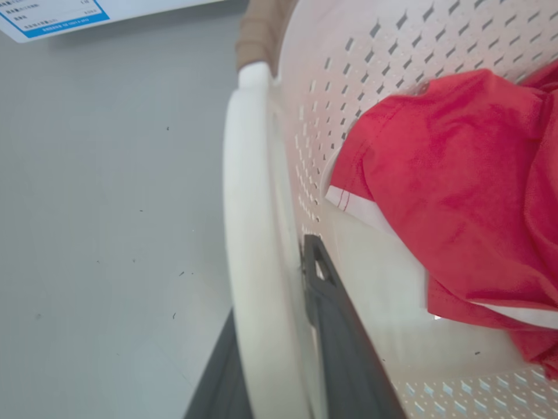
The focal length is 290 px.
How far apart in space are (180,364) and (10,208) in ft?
0.645

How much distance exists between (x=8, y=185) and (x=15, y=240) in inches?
1.89

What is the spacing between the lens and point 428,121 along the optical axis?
18.0cm

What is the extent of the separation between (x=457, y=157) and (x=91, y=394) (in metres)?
0.329

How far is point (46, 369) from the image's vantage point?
240 millimetres

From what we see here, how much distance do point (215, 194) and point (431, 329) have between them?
0.617 ft

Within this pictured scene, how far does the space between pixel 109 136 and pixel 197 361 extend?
0.195 metres

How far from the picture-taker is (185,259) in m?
0.230

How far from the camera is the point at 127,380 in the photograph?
232mm

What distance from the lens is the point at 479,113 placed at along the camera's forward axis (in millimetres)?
171

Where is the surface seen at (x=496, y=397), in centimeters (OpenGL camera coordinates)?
(13.6, -11.9, -16.8)

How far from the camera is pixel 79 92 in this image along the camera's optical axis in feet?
0.810

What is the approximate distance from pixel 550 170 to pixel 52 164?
36.2cm

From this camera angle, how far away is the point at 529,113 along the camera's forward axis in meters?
0.159

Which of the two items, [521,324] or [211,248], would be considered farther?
[211,248]

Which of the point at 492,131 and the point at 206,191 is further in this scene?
the point at 206,191

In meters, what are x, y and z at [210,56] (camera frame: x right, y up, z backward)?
(-0.057, 0.128, -0.235)

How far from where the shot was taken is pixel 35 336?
242mm

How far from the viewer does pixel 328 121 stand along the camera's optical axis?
16.1 centimetres

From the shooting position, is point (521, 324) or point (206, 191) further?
point (206, 191)

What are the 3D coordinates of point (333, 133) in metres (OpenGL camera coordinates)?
(0.034, 0.048, -0.176)
